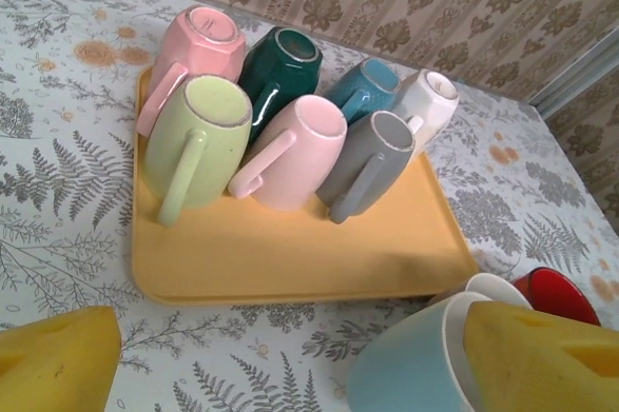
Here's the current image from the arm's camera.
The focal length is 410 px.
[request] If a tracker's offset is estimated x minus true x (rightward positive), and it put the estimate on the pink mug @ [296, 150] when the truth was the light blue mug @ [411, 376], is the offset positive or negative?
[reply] negative
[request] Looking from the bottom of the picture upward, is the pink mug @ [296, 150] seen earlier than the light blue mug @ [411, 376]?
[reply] no
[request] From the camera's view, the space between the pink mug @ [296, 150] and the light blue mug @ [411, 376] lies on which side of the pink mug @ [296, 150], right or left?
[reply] right
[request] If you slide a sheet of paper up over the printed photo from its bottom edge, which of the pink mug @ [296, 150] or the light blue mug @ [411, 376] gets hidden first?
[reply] the light blue mug
